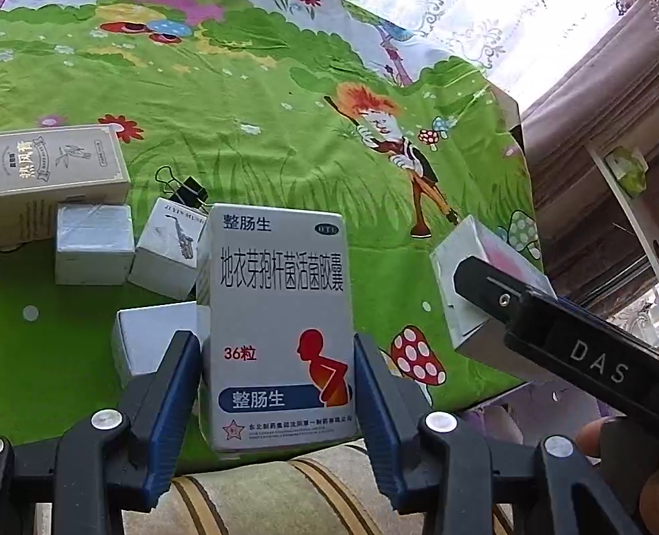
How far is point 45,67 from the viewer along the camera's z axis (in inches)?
10.86

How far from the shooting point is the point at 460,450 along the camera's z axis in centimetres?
7.4

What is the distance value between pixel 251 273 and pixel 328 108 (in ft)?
1.329

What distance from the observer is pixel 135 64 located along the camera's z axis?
1.115 feet

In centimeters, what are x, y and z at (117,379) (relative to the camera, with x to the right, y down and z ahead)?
(-11.6, 6.6, 20.5)

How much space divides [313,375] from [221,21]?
50.5 cm

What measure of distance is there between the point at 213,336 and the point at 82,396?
0.480 ft

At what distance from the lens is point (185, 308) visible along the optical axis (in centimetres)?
20.7

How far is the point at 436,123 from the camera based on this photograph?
560mm

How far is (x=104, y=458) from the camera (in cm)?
6.5

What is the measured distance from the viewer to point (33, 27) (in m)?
0.290

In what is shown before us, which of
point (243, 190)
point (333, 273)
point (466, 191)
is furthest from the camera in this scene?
point (466, 191)

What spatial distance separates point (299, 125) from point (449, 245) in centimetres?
26.5

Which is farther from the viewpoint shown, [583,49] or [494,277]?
[583,49]

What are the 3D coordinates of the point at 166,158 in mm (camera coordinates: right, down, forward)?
(-127, -86, 300)

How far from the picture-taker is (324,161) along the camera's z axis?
0.405m

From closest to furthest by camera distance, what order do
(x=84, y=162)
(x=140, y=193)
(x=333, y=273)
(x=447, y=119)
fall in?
(x=333, y=273) < (x=84, y=162) < (x=140, y=193) < (x=447, y=119)

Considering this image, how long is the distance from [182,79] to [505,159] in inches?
16.33

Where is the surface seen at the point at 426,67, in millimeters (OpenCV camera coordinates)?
(167, -319, 605)

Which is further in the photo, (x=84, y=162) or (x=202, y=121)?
(x=202, y=121)

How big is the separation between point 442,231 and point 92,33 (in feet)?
1.454

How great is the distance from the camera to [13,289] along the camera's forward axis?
18.9 cm

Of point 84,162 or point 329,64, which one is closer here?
point 84,162
